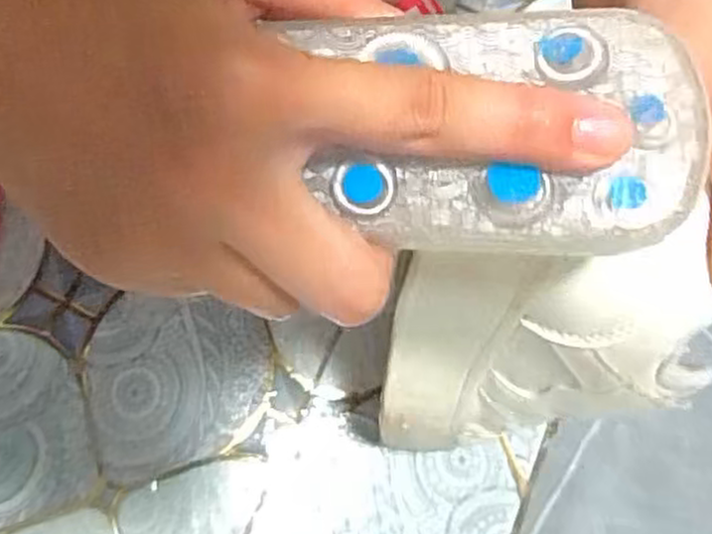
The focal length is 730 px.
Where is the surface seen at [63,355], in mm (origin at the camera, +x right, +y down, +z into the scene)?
(-171, 50, 415)

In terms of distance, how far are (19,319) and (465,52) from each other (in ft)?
1.128

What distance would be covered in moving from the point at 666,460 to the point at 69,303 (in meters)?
0.346

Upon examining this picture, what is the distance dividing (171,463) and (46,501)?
69mm

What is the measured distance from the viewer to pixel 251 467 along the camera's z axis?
16.40 inches

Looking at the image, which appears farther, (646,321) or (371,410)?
(371,410)

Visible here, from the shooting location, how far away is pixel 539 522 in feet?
1.423

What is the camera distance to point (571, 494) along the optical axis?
17.29 inches

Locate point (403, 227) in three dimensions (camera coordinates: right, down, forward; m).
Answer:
(0.009, -0.010, 0.165)

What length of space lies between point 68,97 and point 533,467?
0.357 m

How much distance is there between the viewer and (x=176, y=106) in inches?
5.40

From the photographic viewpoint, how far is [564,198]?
160 millimetres

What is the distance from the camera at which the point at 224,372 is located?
1.400 feet

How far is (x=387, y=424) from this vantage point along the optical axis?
0.334m

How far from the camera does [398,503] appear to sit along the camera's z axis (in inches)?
16.66

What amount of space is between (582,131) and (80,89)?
104mm

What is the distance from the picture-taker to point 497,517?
430 mm

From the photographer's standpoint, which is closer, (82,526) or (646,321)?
(646,321)

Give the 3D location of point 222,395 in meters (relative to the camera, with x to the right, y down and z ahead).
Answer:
(-0.078, 0.070, 0.423)

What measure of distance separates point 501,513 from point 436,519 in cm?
3.5
